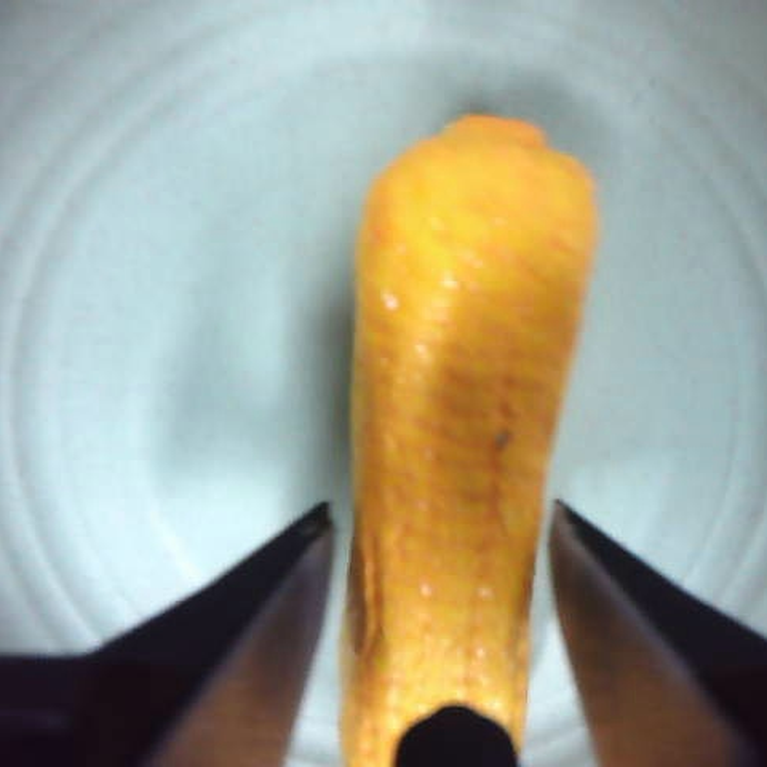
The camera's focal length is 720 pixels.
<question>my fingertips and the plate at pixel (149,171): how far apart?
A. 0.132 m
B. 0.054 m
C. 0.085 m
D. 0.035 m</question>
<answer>C</answer>
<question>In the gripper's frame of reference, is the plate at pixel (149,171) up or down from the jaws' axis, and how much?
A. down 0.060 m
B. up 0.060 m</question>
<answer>B</answer>
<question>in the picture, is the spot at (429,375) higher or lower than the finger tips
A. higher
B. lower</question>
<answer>A</answer>
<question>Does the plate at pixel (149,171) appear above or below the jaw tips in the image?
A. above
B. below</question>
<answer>A</answer>
